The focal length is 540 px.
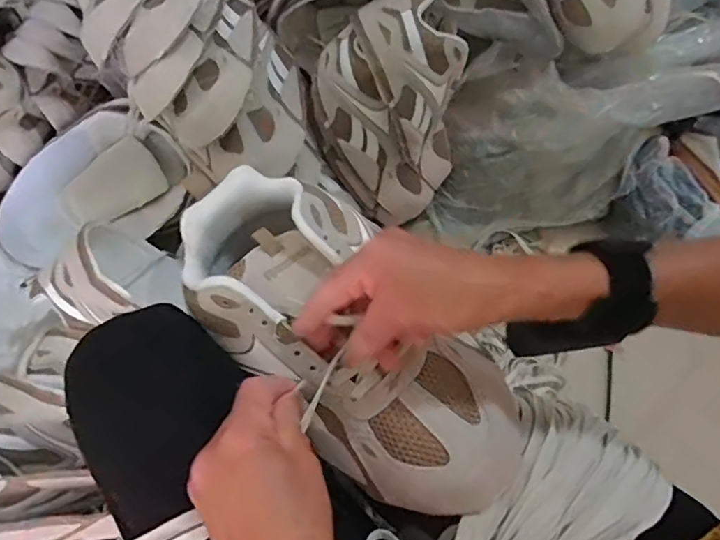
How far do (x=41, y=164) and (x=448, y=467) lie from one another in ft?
2.113

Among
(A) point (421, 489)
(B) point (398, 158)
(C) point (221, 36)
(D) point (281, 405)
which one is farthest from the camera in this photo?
(B) point (398, 158)

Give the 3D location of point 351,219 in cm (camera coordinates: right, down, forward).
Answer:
(-0.6, -3.7, 39.1)

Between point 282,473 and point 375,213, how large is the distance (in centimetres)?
52.1

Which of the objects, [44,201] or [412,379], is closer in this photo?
[412,379]

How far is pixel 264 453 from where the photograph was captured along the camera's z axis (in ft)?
0.831

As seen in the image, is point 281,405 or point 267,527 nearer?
point 267,527

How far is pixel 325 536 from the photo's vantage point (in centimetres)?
25.0

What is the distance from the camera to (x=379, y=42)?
60.2cm

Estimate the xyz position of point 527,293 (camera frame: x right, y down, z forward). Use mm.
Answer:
(85, 12, 282)

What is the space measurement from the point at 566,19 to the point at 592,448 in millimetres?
564

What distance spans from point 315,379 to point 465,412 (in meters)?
0.093

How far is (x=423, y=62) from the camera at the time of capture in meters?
0.605

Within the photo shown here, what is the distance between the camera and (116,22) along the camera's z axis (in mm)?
551

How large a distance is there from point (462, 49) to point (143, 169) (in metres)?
0.446

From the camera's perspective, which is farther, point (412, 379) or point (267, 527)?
point (412, 379)

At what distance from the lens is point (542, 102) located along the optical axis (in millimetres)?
712

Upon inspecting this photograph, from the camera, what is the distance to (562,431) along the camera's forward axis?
357mm

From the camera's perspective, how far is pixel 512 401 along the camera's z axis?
0.362 meters

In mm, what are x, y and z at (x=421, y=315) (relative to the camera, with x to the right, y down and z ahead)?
(32, 24, 290)

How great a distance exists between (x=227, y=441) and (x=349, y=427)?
4.08 inches

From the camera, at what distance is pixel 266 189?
0.396 meters

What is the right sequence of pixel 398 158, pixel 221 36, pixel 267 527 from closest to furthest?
pixel 267 527 → pixel 221 36 → pixel 398 158
